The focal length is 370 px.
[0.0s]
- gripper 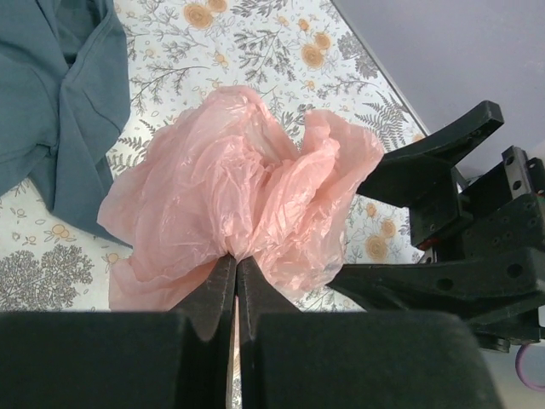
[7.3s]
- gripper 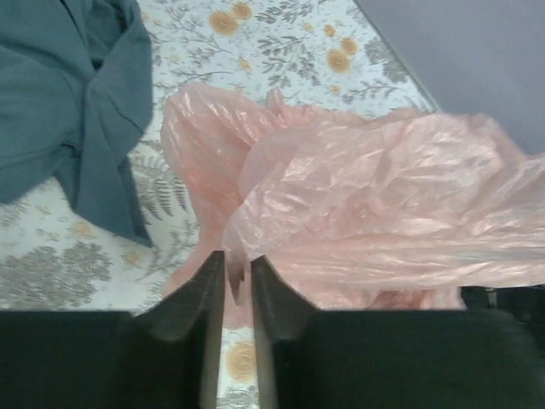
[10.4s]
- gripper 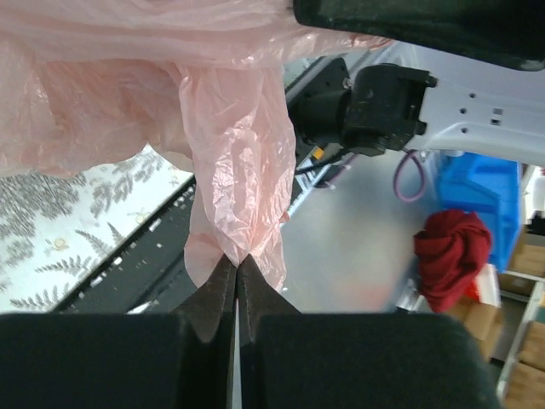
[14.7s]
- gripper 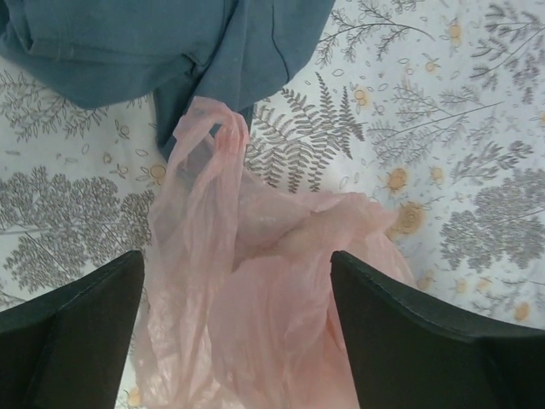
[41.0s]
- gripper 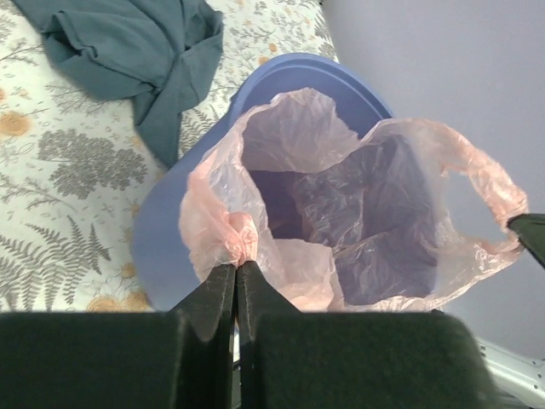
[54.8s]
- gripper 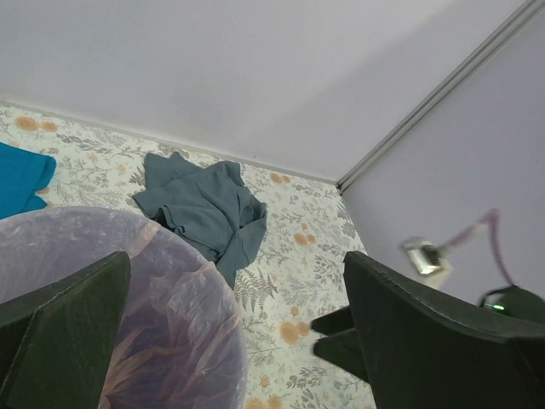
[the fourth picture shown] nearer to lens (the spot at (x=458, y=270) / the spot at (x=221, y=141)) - the spot at (x=221, y=141)
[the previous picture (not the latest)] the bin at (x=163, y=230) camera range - 35.2 cm
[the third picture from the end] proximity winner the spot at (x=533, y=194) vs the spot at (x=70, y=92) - the spot at (x=70, y=92)
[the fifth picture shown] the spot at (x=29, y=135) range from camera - 39.9 cm
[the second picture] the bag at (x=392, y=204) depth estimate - 18.1 cm
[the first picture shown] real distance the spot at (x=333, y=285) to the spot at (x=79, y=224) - 25.7 cm
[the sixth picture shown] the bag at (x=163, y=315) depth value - 36.0 cm
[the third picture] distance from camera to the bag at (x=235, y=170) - 12.3 cm
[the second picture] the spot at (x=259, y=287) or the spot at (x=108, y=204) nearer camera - the spot at (x=259, y=287)
